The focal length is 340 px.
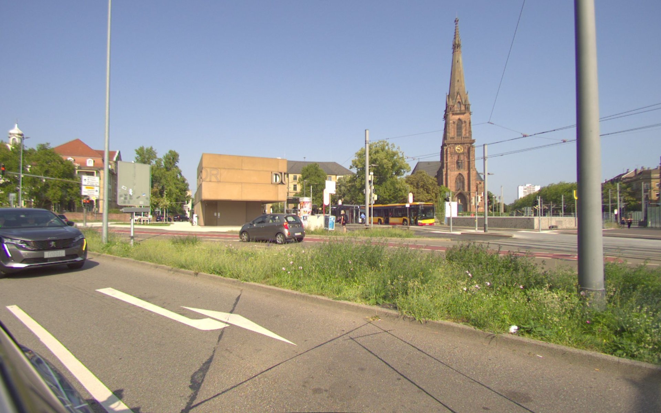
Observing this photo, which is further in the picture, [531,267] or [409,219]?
[409,219]

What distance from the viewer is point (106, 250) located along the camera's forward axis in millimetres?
11915

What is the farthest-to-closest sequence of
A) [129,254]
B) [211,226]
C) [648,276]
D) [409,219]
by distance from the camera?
[409,219], [211,226], [129,254], [648,276]

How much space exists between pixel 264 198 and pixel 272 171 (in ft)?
10.2

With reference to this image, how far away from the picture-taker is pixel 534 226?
1485 inches

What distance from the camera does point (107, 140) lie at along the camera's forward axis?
14.5m

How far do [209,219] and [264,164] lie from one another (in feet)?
29.0

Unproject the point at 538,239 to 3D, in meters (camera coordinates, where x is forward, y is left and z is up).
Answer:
(22.53, -14.01, -2.14)

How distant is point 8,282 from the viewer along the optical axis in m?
7.52

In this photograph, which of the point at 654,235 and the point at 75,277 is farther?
the point at 654,235

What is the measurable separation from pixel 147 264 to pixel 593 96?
9.85 m

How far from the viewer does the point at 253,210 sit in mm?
41557

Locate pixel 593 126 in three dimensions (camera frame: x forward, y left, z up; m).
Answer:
(4.71, -3.67, 1.06)

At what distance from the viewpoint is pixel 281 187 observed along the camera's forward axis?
38863mm

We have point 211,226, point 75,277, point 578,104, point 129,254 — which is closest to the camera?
point 578,104

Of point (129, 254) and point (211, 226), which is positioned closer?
point (129, 254)

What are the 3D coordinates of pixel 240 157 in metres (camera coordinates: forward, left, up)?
(37.21, 9.25, 5.02)

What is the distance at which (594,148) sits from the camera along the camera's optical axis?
4.75 metres

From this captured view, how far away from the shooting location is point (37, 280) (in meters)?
7.62

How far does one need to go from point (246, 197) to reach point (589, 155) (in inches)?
1371

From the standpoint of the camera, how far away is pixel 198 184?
43.0m

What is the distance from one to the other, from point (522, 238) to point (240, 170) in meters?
27.1

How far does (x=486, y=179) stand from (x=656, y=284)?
2485 cm
